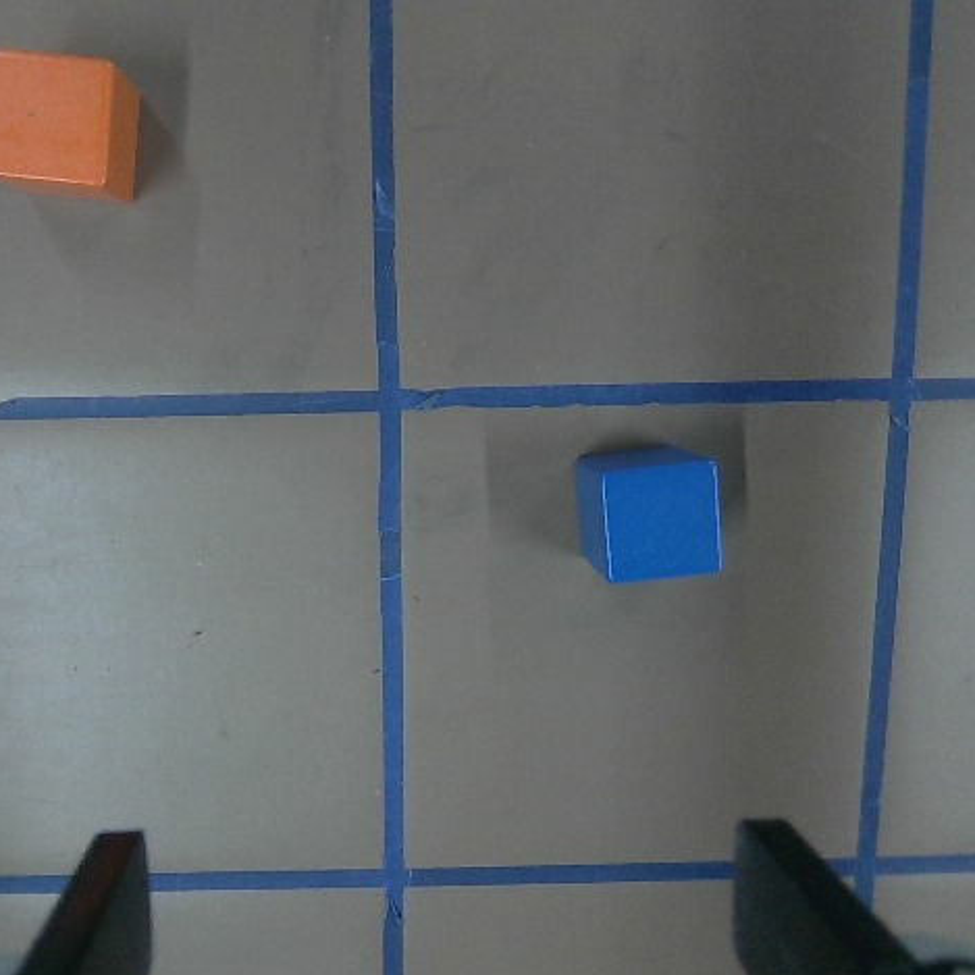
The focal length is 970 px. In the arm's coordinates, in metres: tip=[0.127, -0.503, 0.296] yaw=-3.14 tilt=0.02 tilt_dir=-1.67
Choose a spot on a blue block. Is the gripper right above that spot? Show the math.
Blue block: at (647, 504)
Spot straight below the gripper: (390, 562)
Error right in the picture ≈ 0.106 m
Error up in the picture ≈ 0.031 m
Picture right, in the arm's axes = (cos(yaw), sin(yaw)) = (cos(-3.14), sin(-3.14)) = (-1.000, -0.002)
Picture up, in the arm's axes = (-sin(yaw), cos(yaw)) = (0.002, -1.000)
Move = error right × picture right + error up × picture up = 0.106 × (-1.000, -0.002) + 0.031 × (0.002, -1.000) = (-0.106, -0.031) m
New position = tip + move = (0.127, -0.503) + (-0.106, -0.031) = (0.021, -0.534) m
Distance to move = √((-0.106)² + (-0.031)²) = 0.110 m
Lined up (within 0.02 m)? 0.110 ≥ 0.02, so no
